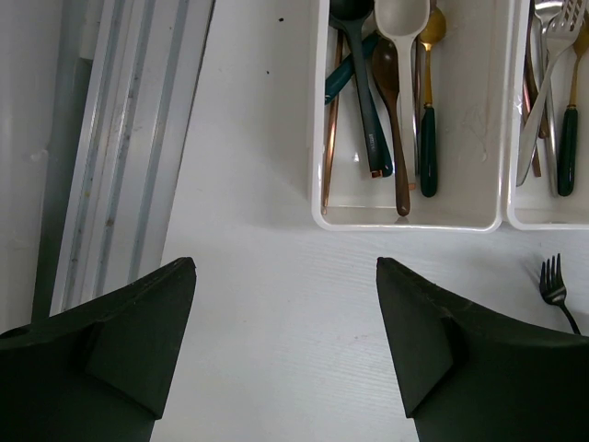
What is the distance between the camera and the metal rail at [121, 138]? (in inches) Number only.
13.4
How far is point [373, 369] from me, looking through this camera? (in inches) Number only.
14.2
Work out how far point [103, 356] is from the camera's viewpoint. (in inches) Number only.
3.2
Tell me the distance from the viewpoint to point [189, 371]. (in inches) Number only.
13.5
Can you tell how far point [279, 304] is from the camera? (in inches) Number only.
13.6
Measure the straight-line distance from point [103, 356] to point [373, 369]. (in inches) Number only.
12.8
